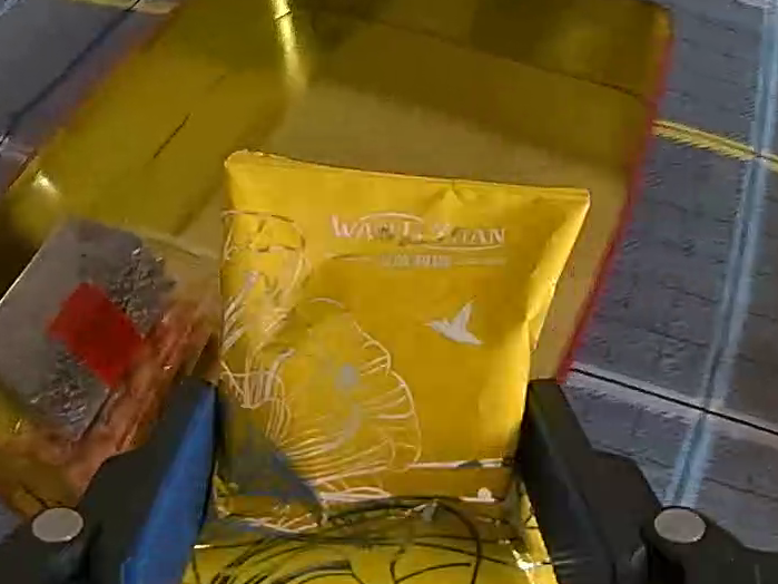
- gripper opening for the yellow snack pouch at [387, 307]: 5.2 centimetres
